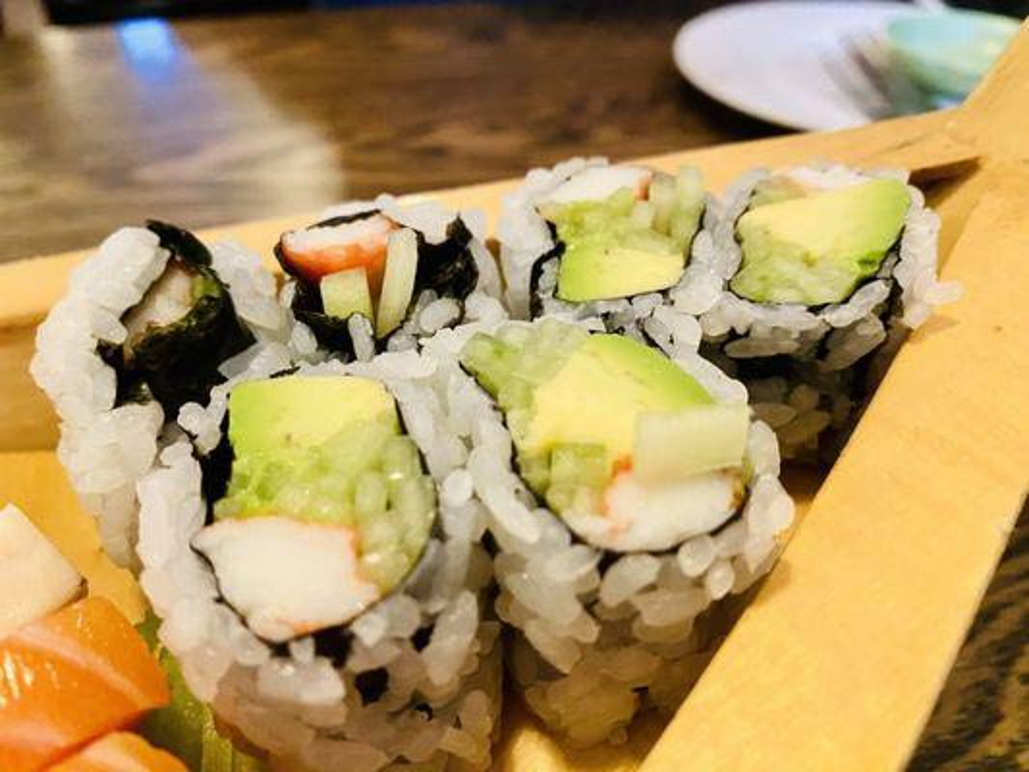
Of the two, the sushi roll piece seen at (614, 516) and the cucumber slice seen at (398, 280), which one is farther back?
cucumber slice
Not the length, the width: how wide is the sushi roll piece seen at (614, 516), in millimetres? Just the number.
37
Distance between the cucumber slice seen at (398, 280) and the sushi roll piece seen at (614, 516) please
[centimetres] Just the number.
5.6
